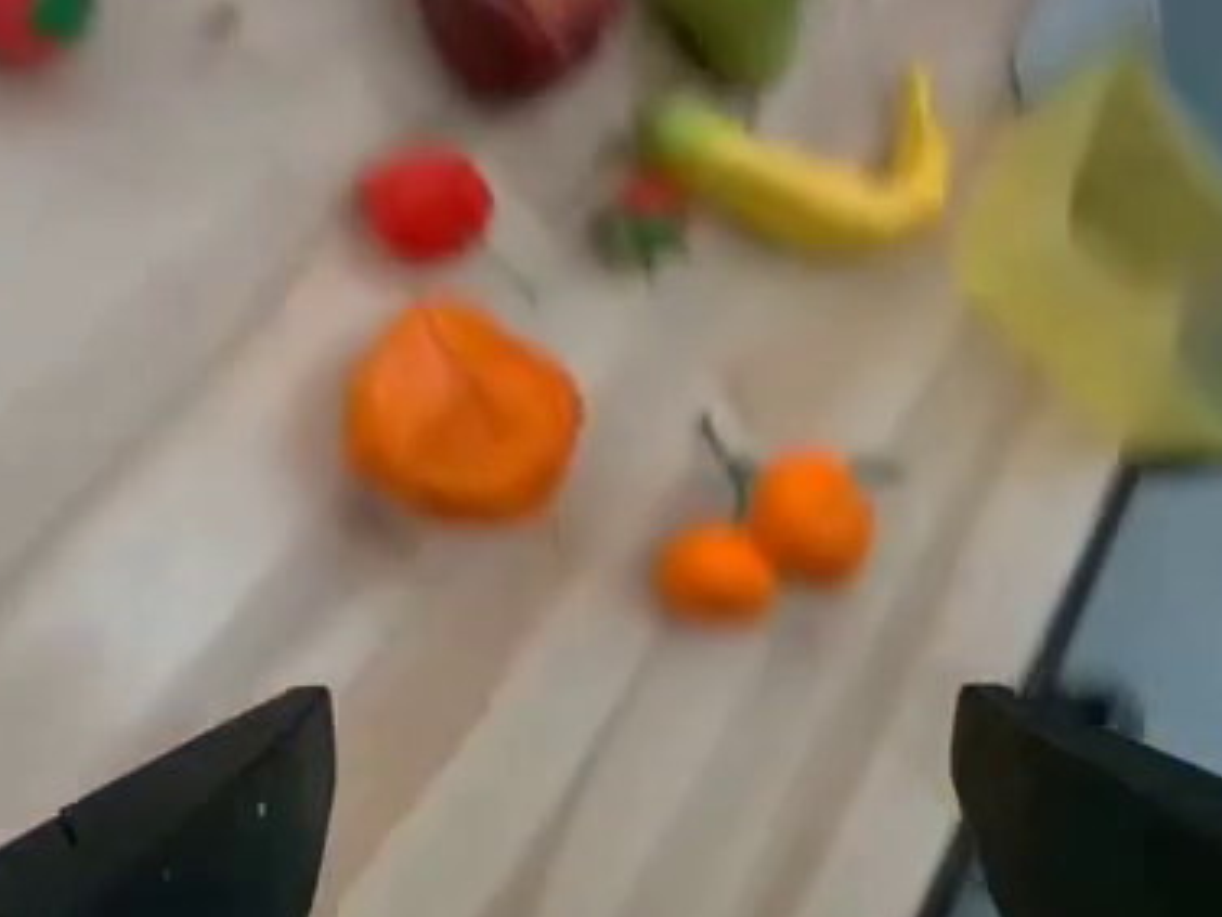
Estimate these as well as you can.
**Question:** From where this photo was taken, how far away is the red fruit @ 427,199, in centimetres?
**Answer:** 33.6 cm.

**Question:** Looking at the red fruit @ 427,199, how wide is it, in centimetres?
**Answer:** 3.9 cm.

